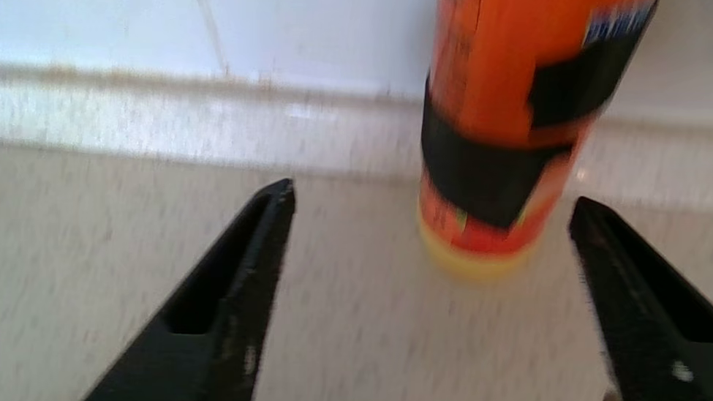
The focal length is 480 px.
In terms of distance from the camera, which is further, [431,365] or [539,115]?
[431,365]

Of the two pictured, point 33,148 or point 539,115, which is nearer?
point 539,115

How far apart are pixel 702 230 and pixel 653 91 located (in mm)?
79

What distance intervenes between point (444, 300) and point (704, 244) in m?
0.132

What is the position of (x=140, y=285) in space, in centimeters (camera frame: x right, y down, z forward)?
(-9.6, 3.8, 21.6)

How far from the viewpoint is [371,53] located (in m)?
0.206

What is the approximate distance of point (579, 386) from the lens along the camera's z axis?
0.590 ft

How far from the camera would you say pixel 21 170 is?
264mm

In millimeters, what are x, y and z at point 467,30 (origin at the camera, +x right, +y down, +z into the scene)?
(28, -42, 118)

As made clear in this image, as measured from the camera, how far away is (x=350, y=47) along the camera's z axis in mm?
205

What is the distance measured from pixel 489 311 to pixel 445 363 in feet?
0.102

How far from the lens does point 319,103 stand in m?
0.220

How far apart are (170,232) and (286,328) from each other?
3.11 inches

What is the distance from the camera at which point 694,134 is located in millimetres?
199

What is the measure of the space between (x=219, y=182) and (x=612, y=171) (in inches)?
7.65

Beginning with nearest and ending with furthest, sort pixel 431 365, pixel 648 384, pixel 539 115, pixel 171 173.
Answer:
pixel 648 384
pixel 539 115
pixel 431 365
pixel 171 173

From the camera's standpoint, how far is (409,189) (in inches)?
9.57

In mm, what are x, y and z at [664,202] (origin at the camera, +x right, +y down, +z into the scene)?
(155, 1, 229)

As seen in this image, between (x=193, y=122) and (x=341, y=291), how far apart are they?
11.0 cm

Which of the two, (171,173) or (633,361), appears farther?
(171,173)

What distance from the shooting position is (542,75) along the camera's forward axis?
4.54 inches

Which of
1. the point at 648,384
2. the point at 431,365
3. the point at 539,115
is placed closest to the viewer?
the point at 648,384

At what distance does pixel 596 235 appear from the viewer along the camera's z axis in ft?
0.342
